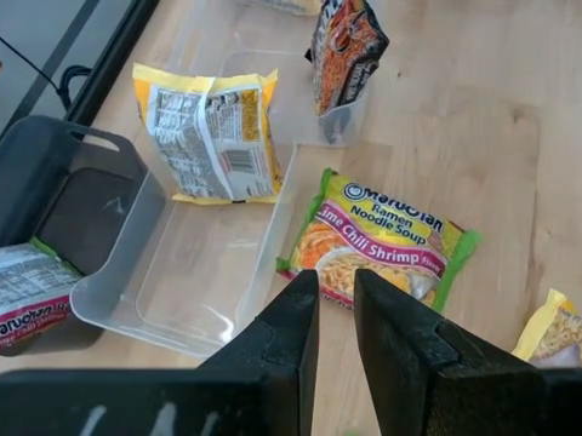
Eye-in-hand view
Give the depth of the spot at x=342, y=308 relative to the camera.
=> 34.6 cm
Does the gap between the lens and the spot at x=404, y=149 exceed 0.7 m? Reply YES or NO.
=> NO
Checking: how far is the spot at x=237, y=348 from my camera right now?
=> 6.3 cm
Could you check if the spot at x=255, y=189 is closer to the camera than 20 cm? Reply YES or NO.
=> NO
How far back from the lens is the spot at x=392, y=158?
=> 39.5 cm
